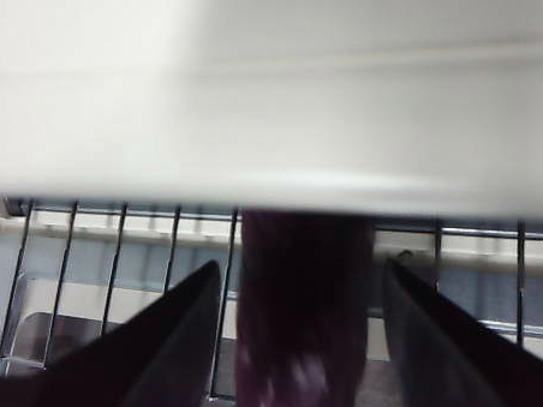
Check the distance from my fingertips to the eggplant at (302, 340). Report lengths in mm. Looks like 16 mm.
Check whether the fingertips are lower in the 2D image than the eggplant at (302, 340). No.
